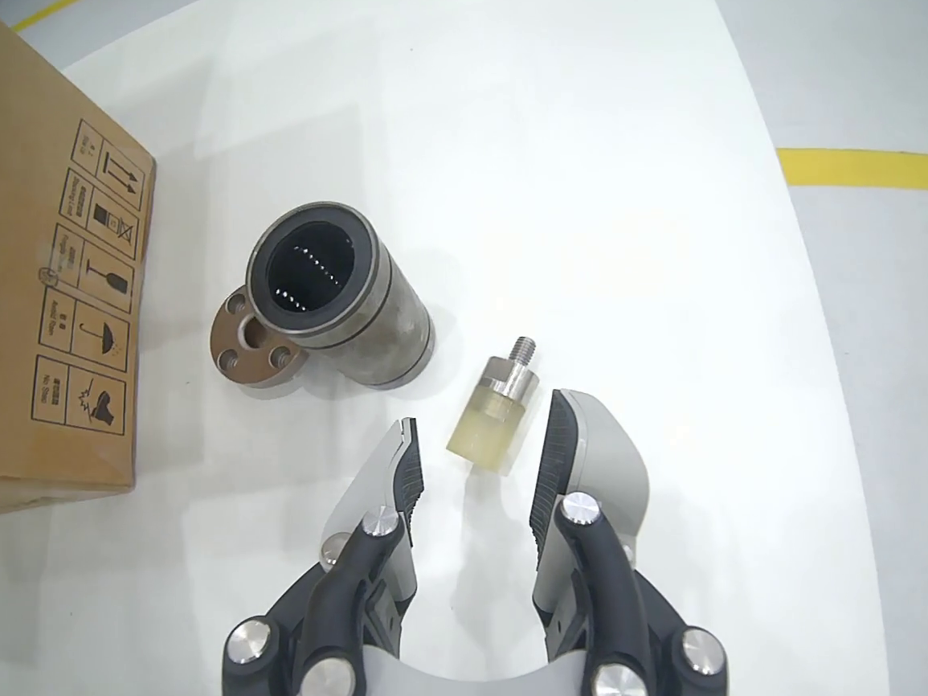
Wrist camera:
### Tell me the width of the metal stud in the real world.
about 0.024 meters

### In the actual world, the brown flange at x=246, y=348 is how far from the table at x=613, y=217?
about 0.197 meters

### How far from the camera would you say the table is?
about 0.197 meters

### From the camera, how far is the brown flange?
about 0.195 meters

